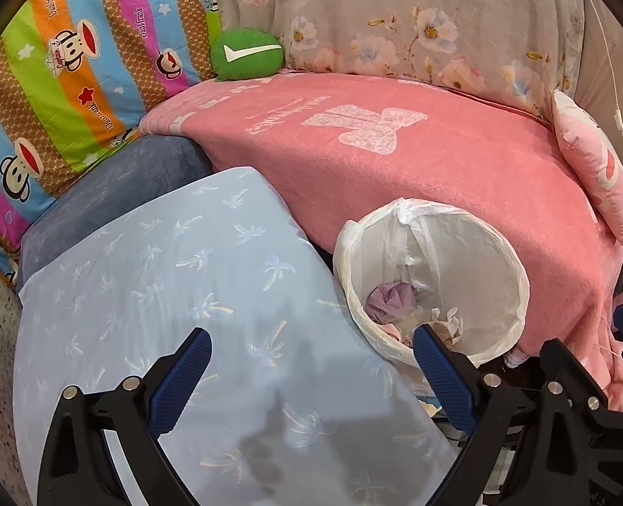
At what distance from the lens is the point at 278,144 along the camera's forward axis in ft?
1.542

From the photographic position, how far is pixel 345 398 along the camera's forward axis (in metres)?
0.204

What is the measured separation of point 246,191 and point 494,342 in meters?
0.439

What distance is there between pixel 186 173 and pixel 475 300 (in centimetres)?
81.8

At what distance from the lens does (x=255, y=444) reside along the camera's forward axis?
0.587 ft

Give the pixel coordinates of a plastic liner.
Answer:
[511,250]

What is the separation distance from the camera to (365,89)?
0.672 metres

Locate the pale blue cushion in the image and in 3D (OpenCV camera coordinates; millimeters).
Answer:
(173,282), at (-184, 39, 306)

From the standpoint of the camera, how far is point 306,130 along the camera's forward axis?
0.464 metres

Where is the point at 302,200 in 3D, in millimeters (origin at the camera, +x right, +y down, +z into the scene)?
(-19, -109, 528)

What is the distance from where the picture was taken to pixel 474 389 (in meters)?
0.061

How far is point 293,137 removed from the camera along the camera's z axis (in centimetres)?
45.9

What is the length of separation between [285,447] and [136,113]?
1.178m

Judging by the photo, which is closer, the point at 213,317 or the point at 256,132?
the point at 213,317

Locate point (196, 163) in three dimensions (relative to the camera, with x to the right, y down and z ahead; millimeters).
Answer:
(-365, -287, 723)

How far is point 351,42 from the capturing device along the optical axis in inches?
29.70

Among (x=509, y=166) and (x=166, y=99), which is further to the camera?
(x=166, y=99)

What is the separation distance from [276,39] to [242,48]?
0.178m

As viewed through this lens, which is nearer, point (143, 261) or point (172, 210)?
point (143, 261)
